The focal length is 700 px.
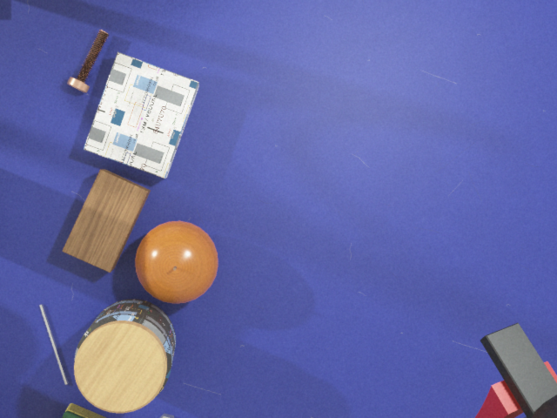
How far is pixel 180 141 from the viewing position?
25.66 inches

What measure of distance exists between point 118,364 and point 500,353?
350 millimetres

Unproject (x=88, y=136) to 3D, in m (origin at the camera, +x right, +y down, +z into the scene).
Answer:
(-0.167, -0.064, 0.615)

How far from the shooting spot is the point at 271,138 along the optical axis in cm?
66.0

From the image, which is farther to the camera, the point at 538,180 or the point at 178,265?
the point at 538,180

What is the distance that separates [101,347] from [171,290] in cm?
7.5

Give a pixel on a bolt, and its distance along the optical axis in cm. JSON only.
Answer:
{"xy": [89, 63], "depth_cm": 62.7}

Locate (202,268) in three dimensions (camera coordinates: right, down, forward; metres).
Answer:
(-0.065, 0.051, 0.599)

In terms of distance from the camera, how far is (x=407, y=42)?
0.667m

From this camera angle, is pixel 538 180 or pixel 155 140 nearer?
pixel 155 140

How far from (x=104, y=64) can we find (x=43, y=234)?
0.165 metres

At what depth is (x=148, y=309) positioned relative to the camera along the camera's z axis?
62.0cm

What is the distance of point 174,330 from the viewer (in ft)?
2.148

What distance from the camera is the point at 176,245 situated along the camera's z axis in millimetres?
593

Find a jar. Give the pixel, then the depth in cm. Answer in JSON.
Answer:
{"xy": [125, 356], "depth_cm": 56.1}

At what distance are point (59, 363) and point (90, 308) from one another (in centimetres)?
5.7

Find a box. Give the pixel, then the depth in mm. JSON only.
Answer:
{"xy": [142, 115], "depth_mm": 619}

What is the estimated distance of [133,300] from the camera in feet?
2.100

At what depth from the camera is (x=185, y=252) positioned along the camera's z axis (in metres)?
0.593
